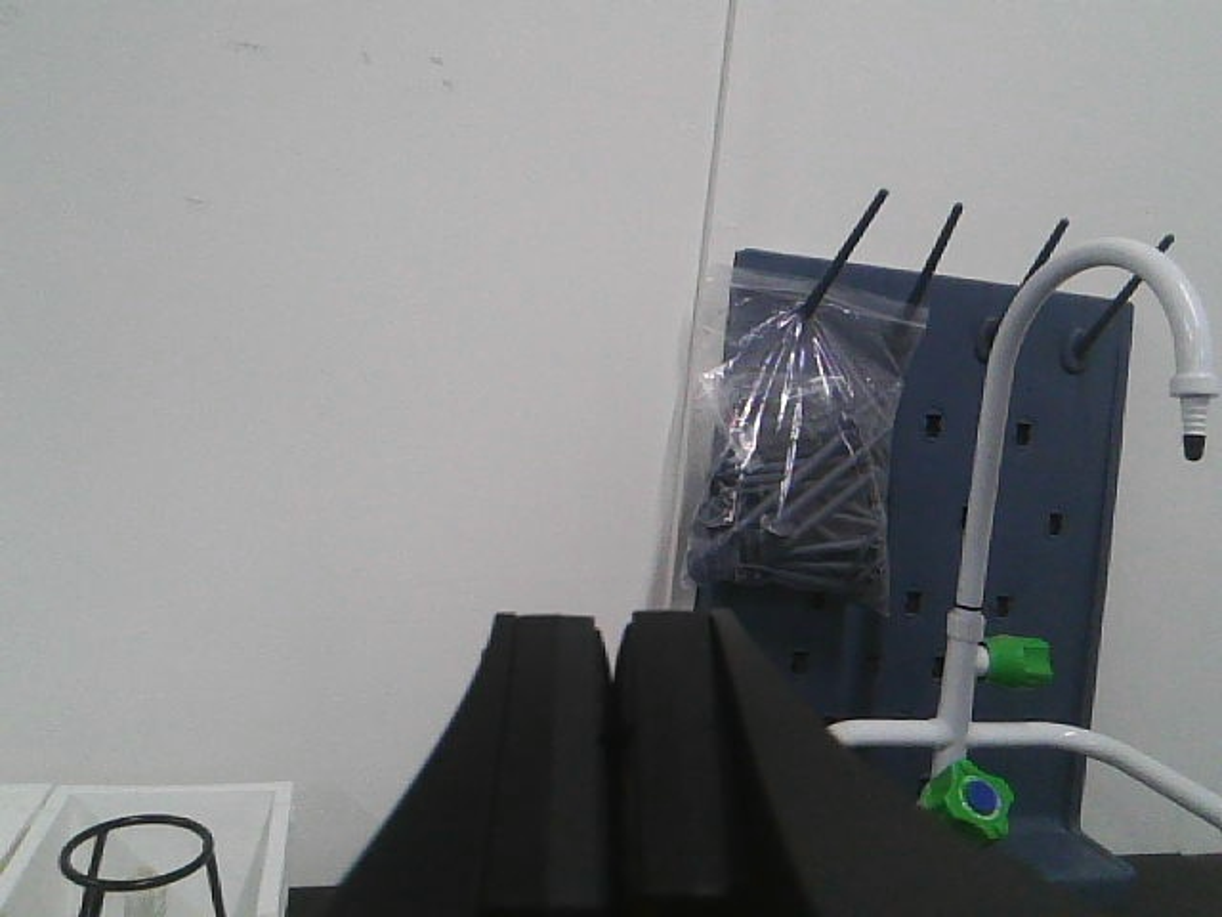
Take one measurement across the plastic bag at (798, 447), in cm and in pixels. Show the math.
True span ≈ 23.4 cm
Endpoints: (779, 584), (819, 304)
Apparent span = √((819 - 779)² + (584 - 304)²) = 283 px
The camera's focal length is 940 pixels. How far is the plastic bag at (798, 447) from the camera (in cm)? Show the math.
Depth = focal length × true span / apparent span = 940 × 23.4 / 283 = 77.7 cm
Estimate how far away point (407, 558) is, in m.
0.761
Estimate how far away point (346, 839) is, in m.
0.768
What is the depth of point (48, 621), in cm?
70.1
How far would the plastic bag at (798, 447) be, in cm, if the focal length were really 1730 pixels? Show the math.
Depth = focal length × true span / apparent span = 1730 × 23.4 / 283 = 143.0 cm
